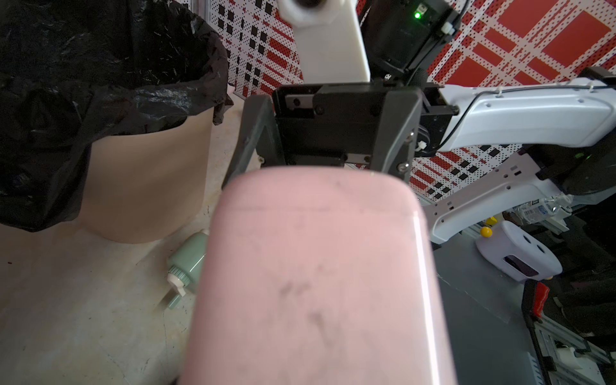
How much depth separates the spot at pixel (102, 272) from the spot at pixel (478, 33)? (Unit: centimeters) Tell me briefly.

Close to 15.2 centimetres.

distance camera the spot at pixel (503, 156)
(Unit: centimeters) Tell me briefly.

Somewhere near 62.6 centimetres.

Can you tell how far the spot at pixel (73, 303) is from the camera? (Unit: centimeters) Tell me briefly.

Roughly 30.2 centimetres from the viewpoint.

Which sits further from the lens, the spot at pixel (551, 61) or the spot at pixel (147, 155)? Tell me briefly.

The spot at pixel (551, 61) is farther.

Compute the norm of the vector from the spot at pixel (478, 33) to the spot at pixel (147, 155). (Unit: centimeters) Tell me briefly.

Roughly 67.2 centimetres.

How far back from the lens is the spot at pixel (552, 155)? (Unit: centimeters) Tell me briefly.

Maybe 30.5 centimetres.

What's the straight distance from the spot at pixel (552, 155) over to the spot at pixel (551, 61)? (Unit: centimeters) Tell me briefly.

About 33.0 centimetres, straight-line.

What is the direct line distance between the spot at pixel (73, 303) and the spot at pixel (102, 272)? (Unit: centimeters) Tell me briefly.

The distance is about 4.4 centimetres.

